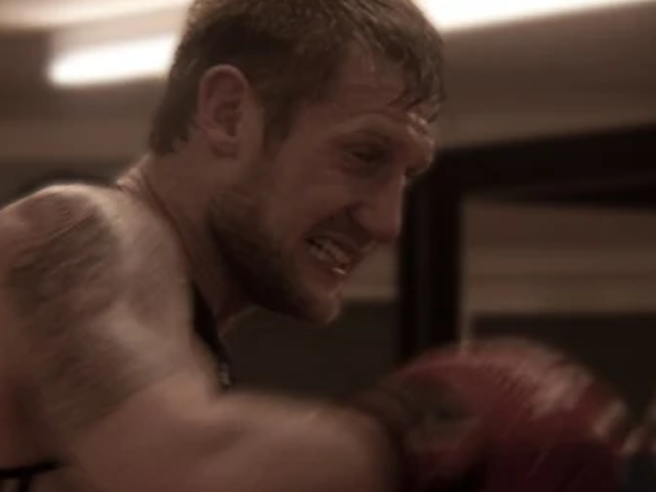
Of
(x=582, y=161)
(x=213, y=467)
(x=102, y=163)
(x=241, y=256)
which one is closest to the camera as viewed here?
(x=213, y=467)

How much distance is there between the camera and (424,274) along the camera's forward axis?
14.3ft

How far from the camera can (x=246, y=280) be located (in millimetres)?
1503

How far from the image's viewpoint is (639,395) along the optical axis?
577cm

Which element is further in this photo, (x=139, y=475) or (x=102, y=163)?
(x=102, y=163)

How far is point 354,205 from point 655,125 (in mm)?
2469

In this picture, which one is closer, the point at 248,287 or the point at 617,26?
the point at 248,287

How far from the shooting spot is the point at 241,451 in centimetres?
122

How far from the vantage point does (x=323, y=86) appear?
1.47 metres

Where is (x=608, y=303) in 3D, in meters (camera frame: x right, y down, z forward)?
(0.68, 0.14, 5.78)

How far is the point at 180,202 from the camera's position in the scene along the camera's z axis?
59.1 inches

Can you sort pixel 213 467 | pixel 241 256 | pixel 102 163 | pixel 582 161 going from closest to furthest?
pixel 213 467 → pixel 241 256 → pixel 582 161 → pixel 102 163

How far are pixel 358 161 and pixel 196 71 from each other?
12cm

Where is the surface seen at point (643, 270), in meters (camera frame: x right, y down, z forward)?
(0.76, 0.06, 5.74)

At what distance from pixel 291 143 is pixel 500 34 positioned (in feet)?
10.2

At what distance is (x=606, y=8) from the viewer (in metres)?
4.21

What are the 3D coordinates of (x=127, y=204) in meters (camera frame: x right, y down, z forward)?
(-0.12, -0.02, 1.38)

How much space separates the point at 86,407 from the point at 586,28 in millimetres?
3295

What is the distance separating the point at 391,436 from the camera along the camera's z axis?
128 centimetres

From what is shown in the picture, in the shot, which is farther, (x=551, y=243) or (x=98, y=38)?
(x=551, y=243)

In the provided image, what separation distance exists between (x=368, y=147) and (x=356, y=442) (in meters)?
0.28

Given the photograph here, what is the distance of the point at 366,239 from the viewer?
1.50m

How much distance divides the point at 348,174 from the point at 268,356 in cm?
439
